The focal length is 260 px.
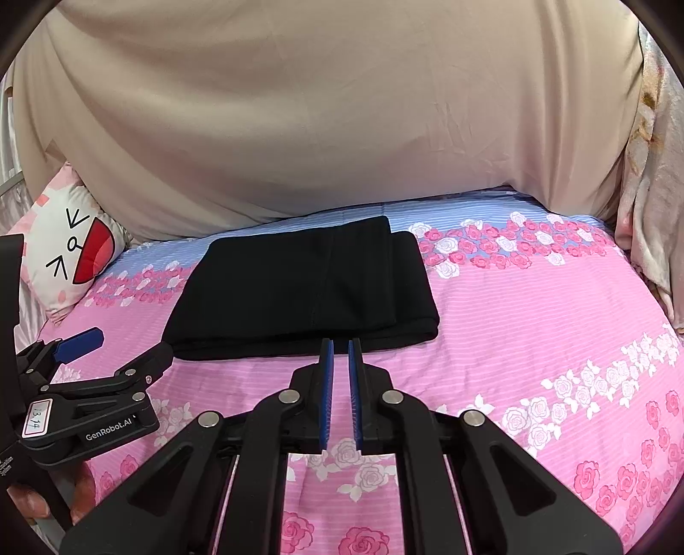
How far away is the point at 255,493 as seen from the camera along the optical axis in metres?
0.038

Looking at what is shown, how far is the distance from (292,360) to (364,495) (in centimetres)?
15.3

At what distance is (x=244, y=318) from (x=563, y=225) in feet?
1.744

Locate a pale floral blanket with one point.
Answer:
[654, 192]

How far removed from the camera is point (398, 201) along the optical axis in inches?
17.97

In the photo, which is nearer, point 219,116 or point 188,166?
point 219,116

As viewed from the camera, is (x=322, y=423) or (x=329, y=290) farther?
(x=329, y=290)

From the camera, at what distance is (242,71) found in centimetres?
24.5

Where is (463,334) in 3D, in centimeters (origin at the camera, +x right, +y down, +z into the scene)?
(12.6, 5.9, 24.4)

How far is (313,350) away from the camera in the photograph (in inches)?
10.04

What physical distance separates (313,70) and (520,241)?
38.1cm

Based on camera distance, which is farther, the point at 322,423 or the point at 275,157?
the point at 275,157

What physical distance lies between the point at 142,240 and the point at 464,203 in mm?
784

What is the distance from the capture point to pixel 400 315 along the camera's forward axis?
243mm

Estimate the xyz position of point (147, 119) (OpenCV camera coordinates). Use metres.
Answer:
(-0.303, -0.250, 0.274)

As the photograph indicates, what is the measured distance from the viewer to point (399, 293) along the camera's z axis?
0.255 metres

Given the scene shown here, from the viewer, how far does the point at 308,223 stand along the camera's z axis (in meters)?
0.477

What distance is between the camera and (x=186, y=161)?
1.146ft
